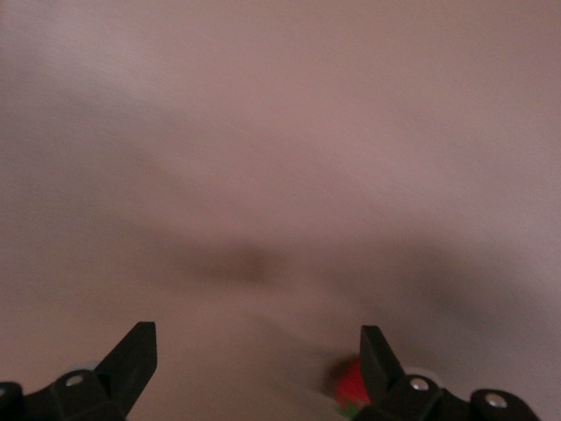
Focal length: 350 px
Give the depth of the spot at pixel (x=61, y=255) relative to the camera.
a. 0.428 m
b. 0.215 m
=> b
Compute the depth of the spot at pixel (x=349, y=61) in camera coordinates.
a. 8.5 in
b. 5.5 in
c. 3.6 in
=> a
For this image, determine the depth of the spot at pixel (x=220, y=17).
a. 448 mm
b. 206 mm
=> b
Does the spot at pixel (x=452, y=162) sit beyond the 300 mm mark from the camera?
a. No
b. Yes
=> a
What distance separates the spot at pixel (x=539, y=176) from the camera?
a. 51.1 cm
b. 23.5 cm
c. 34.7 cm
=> b
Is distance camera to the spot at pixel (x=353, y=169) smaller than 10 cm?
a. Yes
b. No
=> b
